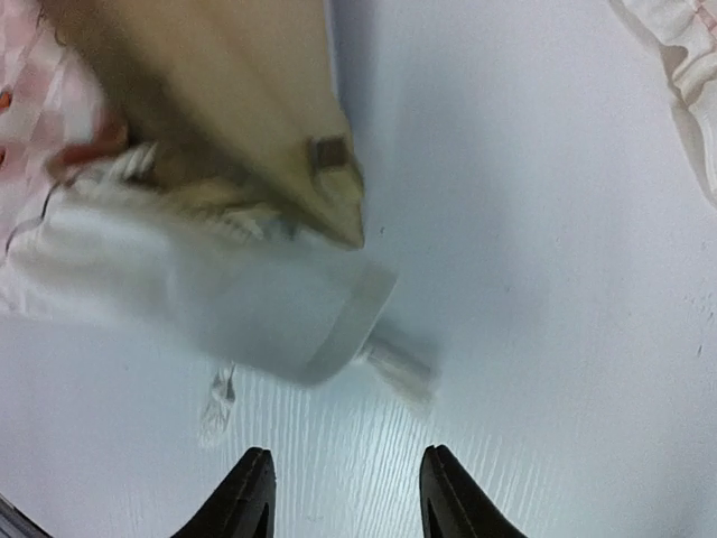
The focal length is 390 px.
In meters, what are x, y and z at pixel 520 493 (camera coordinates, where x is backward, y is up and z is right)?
(-0.167, -0.119, 0.090)

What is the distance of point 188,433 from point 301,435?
0.072 meters

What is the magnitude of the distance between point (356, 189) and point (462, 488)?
141mm

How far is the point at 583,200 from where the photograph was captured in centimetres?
16.9

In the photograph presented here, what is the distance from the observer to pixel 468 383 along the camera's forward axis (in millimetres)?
176

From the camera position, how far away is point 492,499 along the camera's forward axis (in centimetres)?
17.0

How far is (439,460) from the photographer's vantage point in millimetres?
84

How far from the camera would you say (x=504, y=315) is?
17.4 cm

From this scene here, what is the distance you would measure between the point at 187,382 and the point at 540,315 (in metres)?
0.194

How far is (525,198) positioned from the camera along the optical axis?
0.175 m

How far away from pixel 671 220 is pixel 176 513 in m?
0.349

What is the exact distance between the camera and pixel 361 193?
7.32 inches

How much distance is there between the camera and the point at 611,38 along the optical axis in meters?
0.166

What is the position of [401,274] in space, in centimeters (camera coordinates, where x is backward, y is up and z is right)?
(-18.4, -0.2, 2.5)
